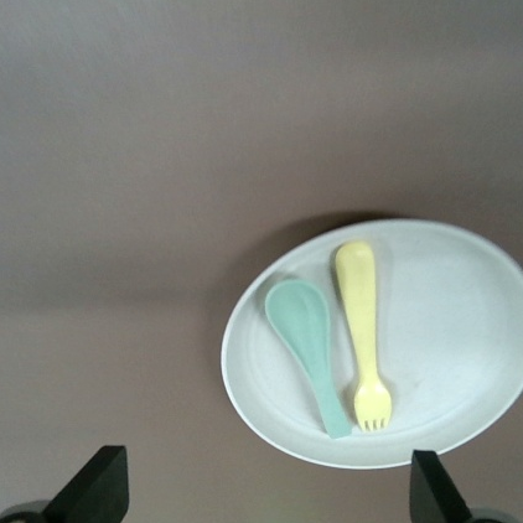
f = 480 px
Query: Must the jaws be moved left so they line up with the plate at <457, 329>? Format: JSON
Result: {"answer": false}
Query: I'm the arm. In my wrist camera, how far is the plate at <457, 329> above or below where I'm pointing, in millimeters? Format: JSON Count up as positive.
Result: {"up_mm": 27}
Query: What is the depth gap between the gripper fingertips and the plate at <457, 329>, along the approach direction only, in millimeters? Format: JSON
Result: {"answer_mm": 155}
